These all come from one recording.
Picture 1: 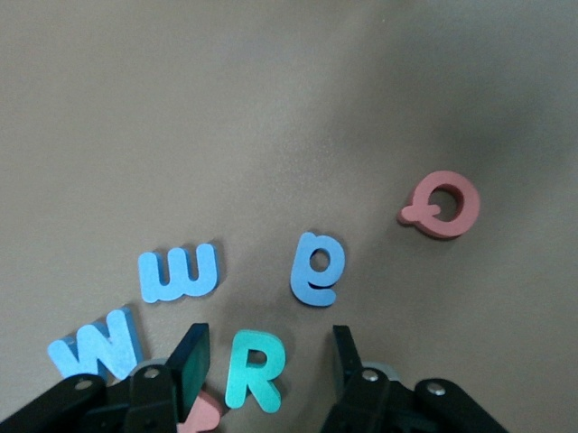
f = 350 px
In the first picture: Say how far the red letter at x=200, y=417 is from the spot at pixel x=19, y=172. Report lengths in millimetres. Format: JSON {"answer_mm": 151}
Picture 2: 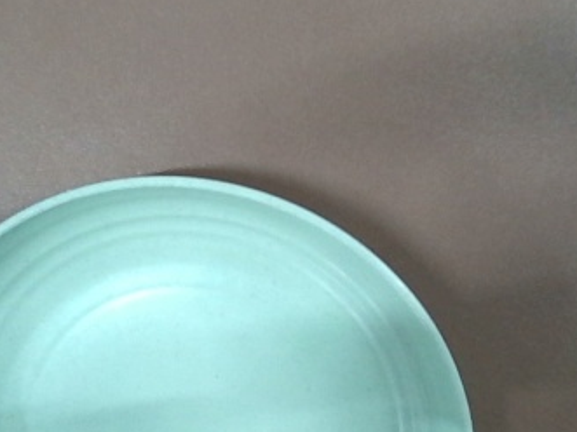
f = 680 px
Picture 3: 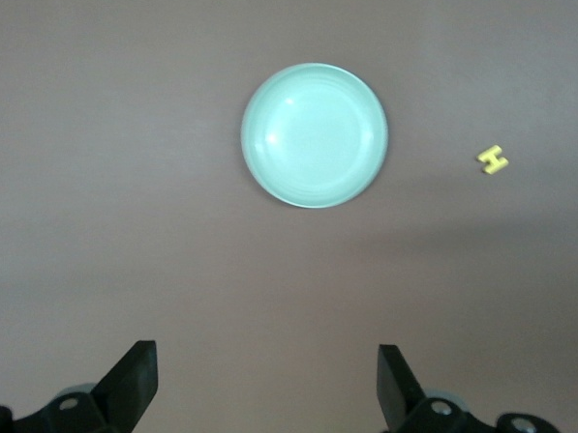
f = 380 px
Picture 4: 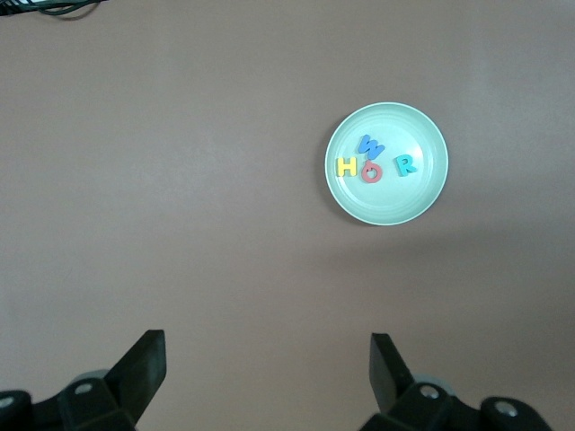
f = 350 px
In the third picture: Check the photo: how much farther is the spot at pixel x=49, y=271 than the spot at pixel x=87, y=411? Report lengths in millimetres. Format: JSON {"answer_mm": 505}
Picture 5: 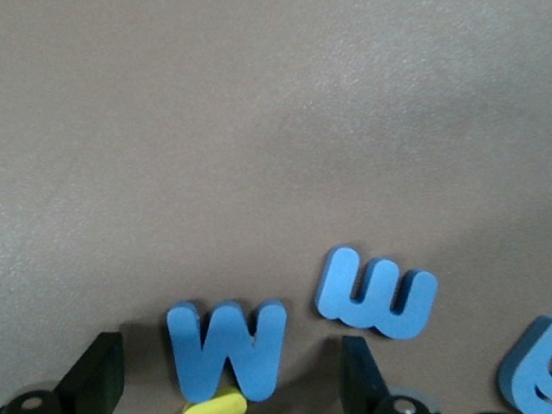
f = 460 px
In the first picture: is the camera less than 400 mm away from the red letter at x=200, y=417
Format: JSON {"answer": true}
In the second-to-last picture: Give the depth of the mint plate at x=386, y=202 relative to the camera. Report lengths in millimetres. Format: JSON {"answer_mm": 592}
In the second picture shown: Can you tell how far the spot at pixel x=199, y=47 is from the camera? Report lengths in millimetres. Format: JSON {"answer_mm": 232}
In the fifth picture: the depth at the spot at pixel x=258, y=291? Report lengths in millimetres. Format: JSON {"answer_mm": 157}
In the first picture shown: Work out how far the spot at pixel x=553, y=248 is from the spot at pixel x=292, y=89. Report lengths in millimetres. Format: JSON {"answer_mm": 154}
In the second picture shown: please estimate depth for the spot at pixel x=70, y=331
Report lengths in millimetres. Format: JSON {"answer_mm": 236}
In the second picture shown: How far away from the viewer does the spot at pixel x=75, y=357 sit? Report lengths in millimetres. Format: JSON {"answer_mm": 237}
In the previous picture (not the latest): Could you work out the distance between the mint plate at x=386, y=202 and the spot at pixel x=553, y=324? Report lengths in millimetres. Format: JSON {"answer_mm": 369}
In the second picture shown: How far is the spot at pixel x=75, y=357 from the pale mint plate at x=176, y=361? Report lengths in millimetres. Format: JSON {"answer_mm": 37}
